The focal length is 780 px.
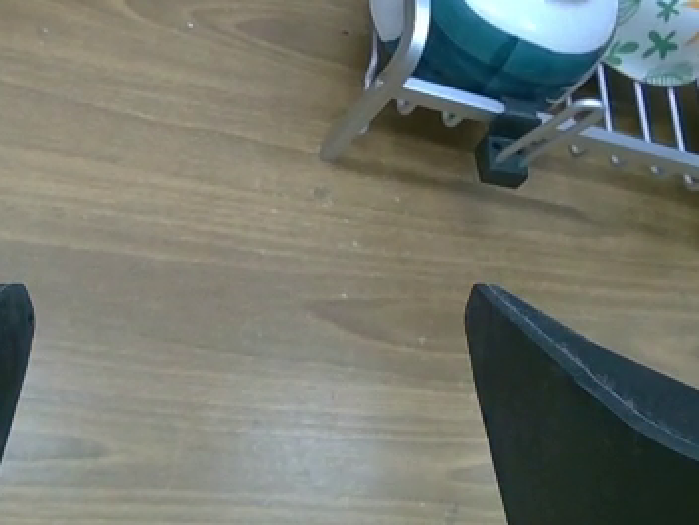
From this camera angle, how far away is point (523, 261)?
1.335 ft

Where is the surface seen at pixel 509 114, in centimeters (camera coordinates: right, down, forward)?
(6.9, -6.5, 34.1)

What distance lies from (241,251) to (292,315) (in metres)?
0.036

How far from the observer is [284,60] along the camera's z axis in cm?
39.1

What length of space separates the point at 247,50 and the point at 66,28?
8.9 cm

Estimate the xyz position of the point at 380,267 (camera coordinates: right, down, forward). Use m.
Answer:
(0.014, 0.002, 0.372)

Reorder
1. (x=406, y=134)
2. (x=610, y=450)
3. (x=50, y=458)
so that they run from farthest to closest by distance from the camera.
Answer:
(x=406, y=134) > (x=50, y=458) > (x=610, y=450)

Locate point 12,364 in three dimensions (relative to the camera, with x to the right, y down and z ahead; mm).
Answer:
(-62, 19, 139)

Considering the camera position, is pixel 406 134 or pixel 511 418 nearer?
pixel 511 418

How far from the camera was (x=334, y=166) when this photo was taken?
1.251 ft

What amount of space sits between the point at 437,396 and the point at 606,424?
272 mm

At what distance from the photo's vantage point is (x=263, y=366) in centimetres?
33.3

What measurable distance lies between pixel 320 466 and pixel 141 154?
0.156m

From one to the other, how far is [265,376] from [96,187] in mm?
109

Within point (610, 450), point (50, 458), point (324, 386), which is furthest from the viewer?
point (324, 386)

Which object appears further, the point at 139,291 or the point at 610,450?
the point at 139,291

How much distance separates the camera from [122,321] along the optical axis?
1.034ft

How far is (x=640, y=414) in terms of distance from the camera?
0.090m

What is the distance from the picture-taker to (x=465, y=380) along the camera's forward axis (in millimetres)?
370

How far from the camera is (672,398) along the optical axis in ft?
0.312

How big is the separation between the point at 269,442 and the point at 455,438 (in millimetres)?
87

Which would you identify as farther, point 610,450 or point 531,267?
point 531,267

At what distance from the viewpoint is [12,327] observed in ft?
0.454
